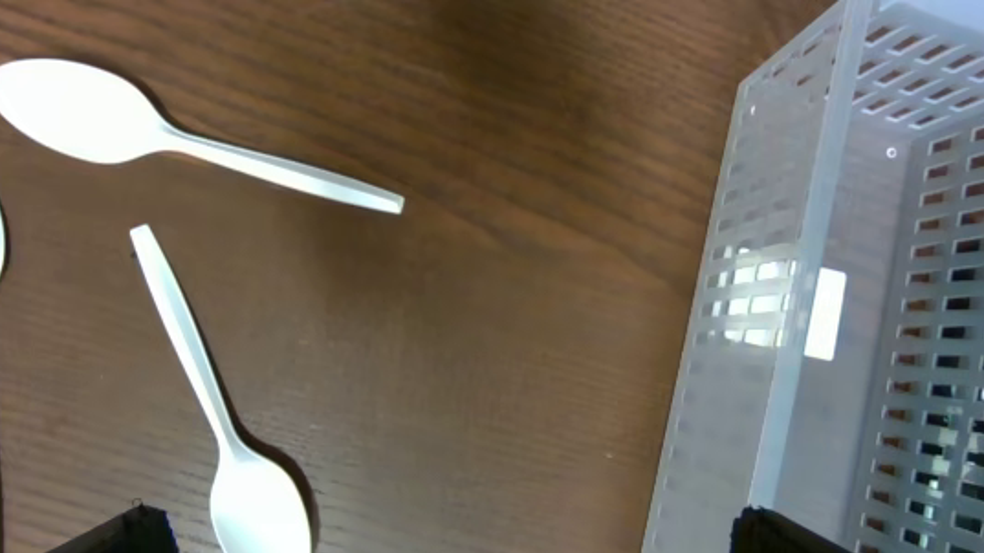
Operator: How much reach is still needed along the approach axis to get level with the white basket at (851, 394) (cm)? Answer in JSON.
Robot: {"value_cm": 18.5}
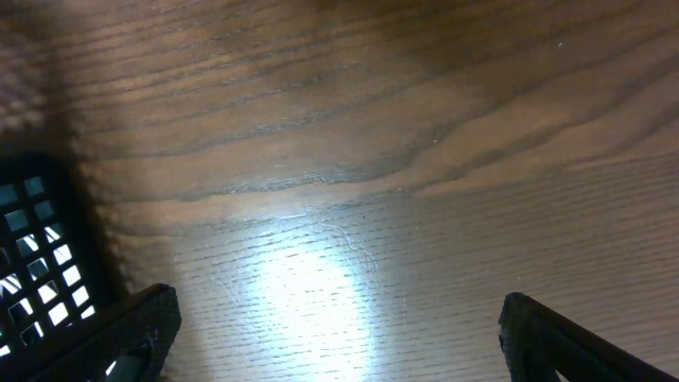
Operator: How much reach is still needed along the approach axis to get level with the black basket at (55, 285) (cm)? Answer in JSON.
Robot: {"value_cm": 6.0}
